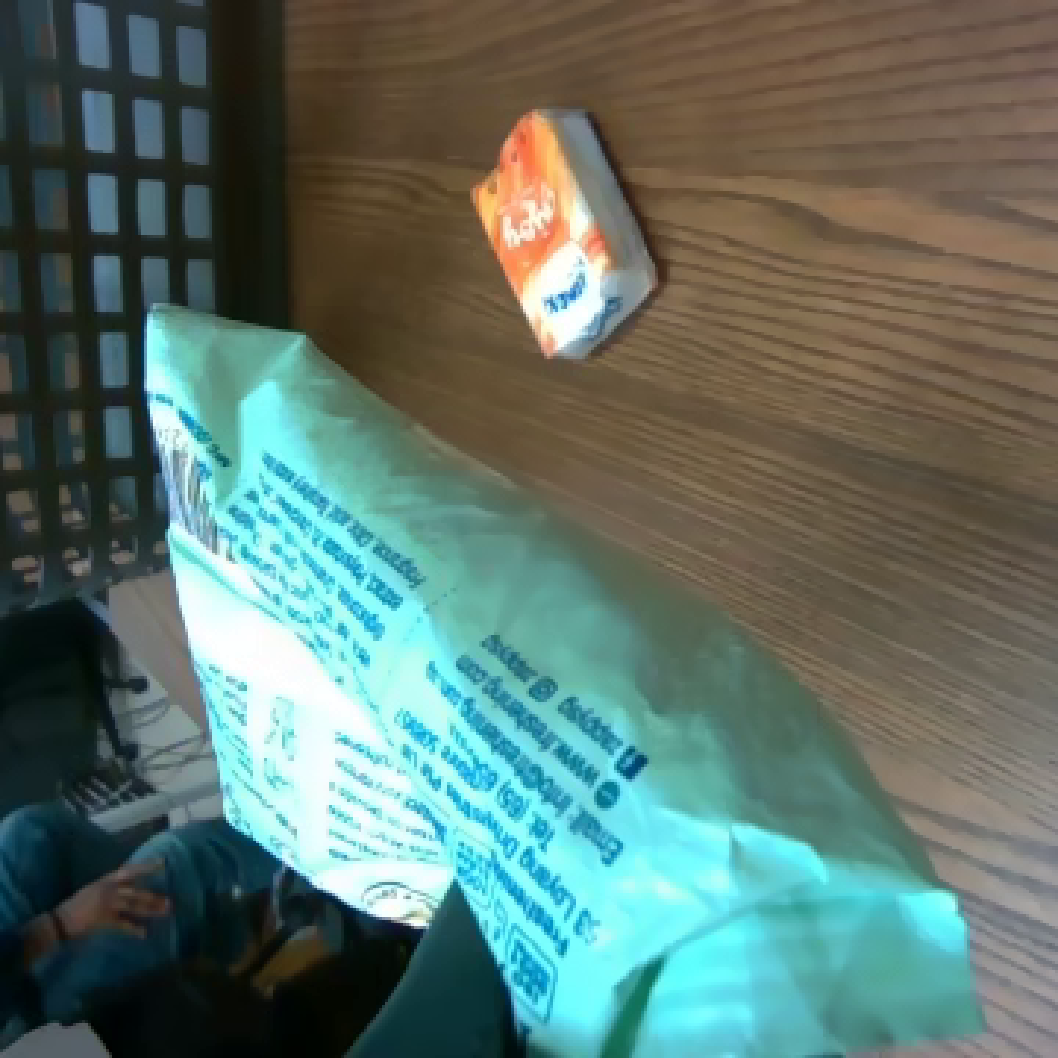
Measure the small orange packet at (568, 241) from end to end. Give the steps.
True size: about 8.4 cm
Opposite edges: (515, 123), (610, 335)
Size in pixels = sqrt((610 - 515)^2 + (335 - 123)^2) = 232 px
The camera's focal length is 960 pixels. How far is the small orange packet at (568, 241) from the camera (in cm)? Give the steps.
Depth = focal length * true size / size in pixels = 960 * 8.4 / 232 = 34.8 cm
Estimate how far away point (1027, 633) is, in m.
0.258
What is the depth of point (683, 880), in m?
0.063
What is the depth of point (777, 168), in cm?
29.4
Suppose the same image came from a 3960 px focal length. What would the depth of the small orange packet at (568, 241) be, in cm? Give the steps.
Depth = focal length * true size / size in pixels = 3960 * 8.4 / 232 = 143.4 cm
